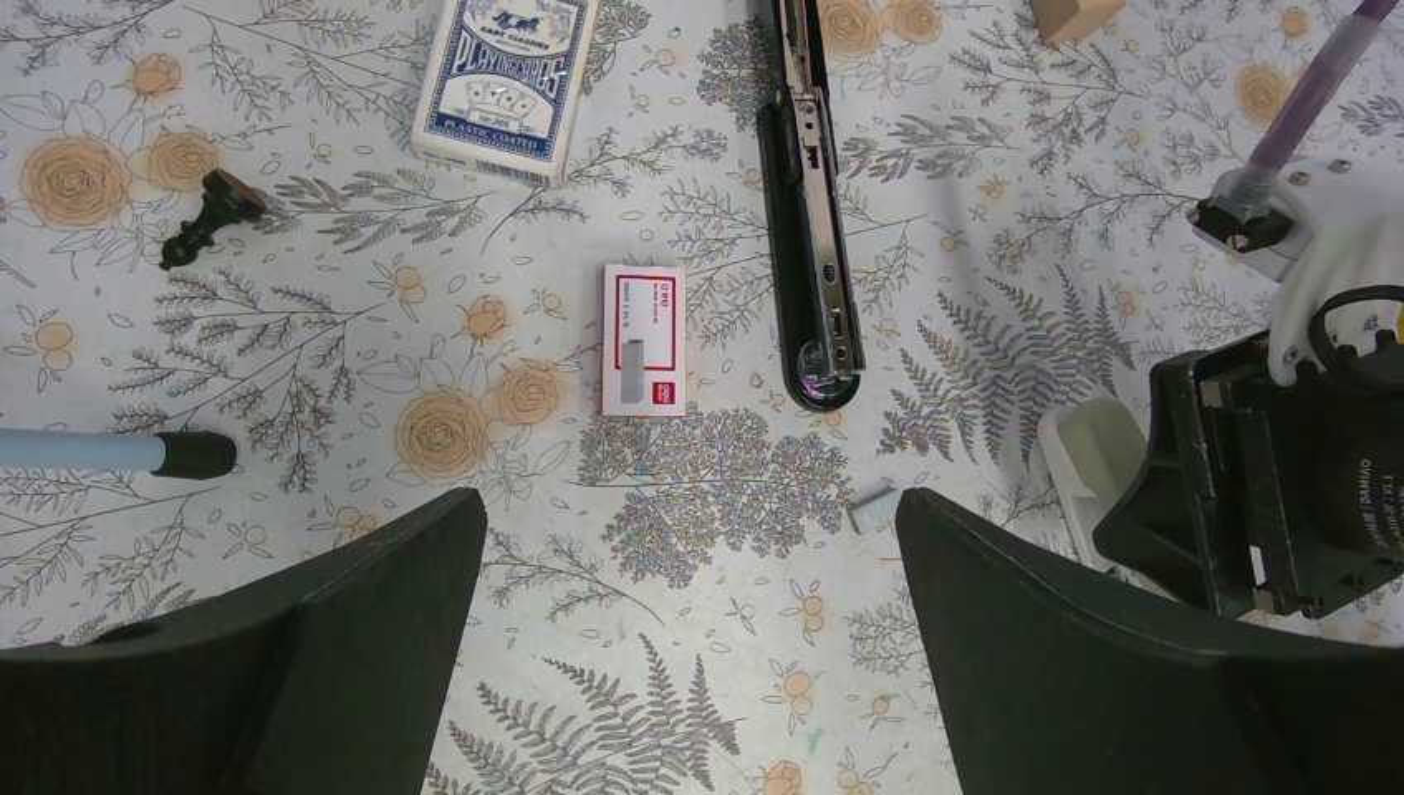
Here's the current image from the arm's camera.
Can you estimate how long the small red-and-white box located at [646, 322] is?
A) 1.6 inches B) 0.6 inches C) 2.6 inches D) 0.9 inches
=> C)
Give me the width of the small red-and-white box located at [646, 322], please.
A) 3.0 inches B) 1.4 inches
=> B)
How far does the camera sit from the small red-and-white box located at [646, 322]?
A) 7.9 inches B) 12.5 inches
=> B)
